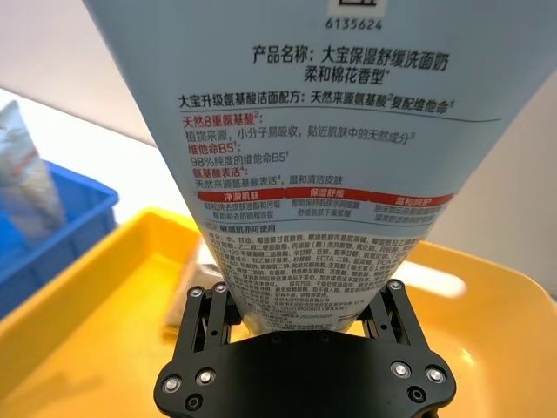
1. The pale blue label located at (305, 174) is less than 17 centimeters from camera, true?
yes
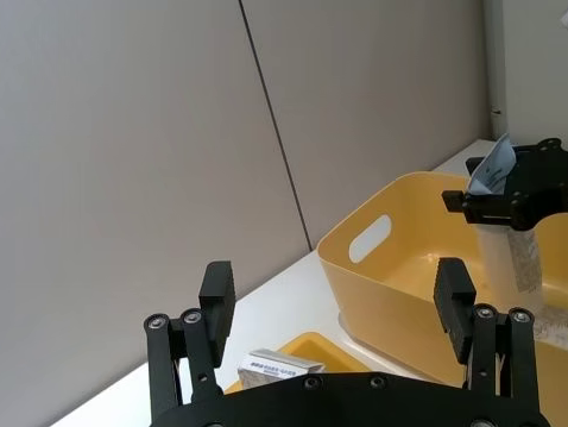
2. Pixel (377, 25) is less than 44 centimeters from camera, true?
no
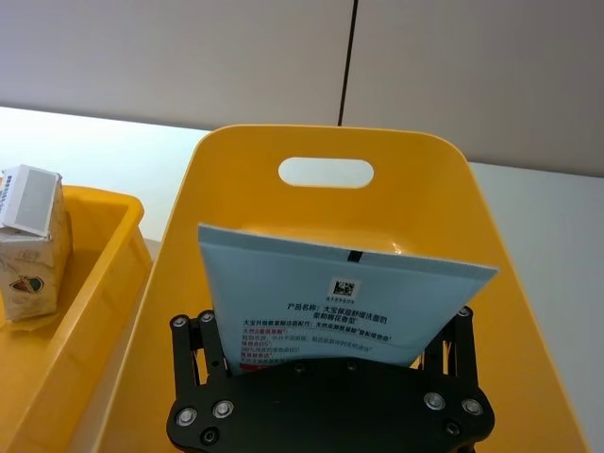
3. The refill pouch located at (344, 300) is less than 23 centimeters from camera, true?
yes
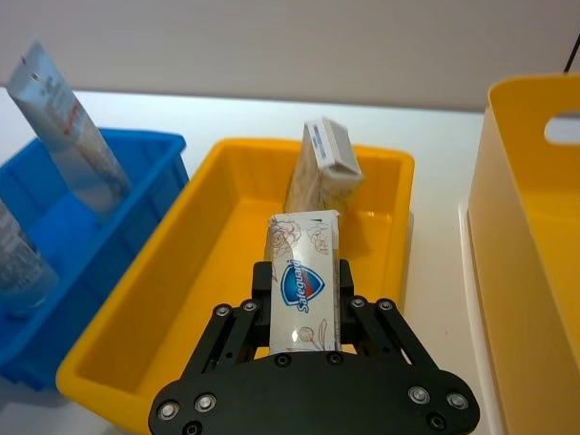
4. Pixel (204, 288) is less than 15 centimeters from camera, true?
no
